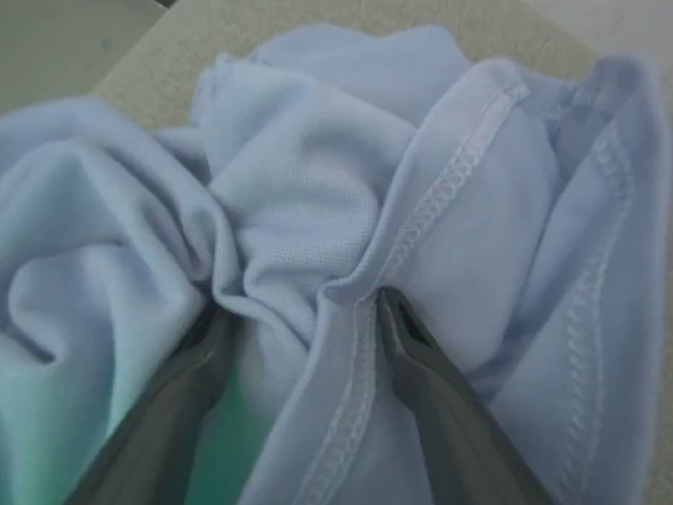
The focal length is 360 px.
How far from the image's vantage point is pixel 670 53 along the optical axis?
0.28 metres

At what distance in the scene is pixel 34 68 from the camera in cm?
60.6

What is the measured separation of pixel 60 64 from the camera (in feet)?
2.03

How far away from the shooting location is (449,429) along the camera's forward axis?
6.7 cm
